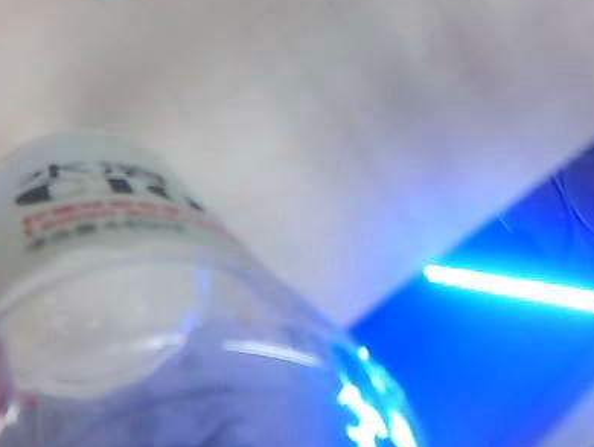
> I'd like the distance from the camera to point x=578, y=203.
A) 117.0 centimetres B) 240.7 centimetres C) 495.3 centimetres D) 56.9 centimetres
A
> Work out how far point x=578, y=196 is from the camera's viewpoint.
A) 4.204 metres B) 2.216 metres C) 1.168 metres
C
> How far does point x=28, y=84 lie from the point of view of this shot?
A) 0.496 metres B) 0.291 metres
B
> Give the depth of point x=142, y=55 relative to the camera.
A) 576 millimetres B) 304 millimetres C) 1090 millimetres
B
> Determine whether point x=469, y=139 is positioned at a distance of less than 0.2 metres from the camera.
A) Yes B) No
B
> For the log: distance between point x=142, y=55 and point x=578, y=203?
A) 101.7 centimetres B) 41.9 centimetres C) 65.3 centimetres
A
